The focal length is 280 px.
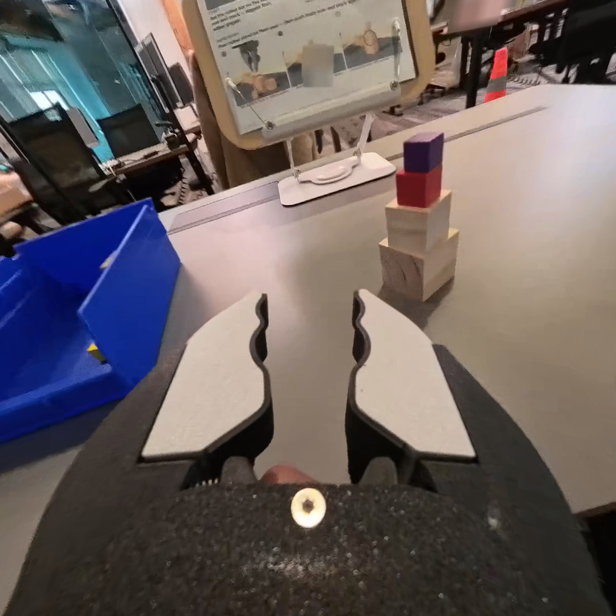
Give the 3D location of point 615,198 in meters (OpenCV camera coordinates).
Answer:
(0.344, -0.122, 0.308)

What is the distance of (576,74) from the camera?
8.165ft

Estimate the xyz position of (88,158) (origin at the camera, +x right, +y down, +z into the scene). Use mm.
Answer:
(-1273, -860, 1659)

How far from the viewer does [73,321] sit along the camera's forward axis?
41.7 centimetres

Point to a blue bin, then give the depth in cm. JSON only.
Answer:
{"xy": [125, 305], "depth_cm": 27.1}

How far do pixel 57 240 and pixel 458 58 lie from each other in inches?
217.33

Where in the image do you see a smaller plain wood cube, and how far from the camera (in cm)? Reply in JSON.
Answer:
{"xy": [415, 222], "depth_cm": 22.5}

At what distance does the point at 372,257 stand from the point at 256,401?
11.82 inches

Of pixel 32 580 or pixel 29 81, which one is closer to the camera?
pixel 32 580

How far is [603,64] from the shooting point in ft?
7.896

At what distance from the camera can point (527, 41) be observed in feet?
12.975

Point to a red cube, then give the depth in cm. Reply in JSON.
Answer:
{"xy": [417, 188], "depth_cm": 21.2}

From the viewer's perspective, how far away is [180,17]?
3.800 metres

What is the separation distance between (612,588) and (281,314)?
0.971 feet

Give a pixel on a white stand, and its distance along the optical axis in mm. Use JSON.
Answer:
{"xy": [340, 177], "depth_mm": 556}

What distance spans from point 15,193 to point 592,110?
117.4 centimetres

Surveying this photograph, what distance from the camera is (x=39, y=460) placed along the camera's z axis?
247mm

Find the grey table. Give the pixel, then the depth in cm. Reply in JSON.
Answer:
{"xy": [520, 341], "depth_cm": 21.1}

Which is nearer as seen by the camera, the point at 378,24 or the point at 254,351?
the point at 254,351

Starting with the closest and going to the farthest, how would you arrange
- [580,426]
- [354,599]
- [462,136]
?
[354,599], [580,426], [462,136]

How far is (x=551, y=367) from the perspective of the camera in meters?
0.191

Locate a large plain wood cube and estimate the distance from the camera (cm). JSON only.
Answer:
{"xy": [417, 265], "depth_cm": 24.4}

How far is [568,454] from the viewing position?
0.153 meters
